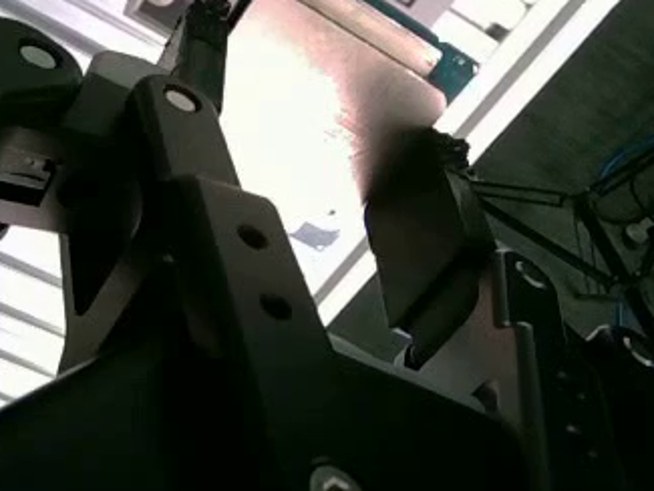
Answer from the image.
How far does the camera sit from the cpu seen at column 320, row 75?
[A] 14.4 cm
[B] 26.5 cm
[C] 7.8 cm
A
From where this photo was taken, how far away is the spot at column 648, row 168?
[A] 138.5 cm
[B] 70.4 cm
A
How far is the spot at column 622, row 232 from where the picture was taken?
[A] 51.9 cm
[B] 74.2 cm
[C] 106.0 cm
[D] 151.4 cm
D
